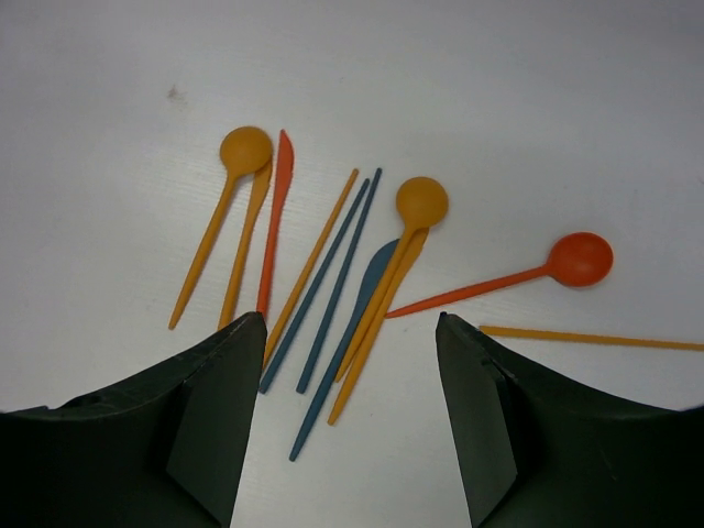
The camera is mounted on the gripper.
**Question:** What's the camera depth reading for pixel (20,153)?
**Answer:** approx. 36.0 centimetres

**Question:** Tell me the distance from the camera to pixel (463,326).
**Answer:** approx. 12.5 centimetres

**Question:** what is distance between pixel (55,231) and pixel (578,206)
**Answer:** approx. 42.3 centimetres

**Question:** Range to pixel (578,206)?
**Answer:** approx. 34.1 centimetres

**Question:** Find the distance between pixel (415,18) and pixel (190,74).
**Answer:** approx. 19.5 centimetres

**Question:** Please give distance of pixel (20,153) from pixel (463,326).
**Answer:** approx. 40.4 centimetres

**Question:** How far away does pixel (190,74) sit from the point where this was shot?
**Answer:** approx. 36.3 centimetres

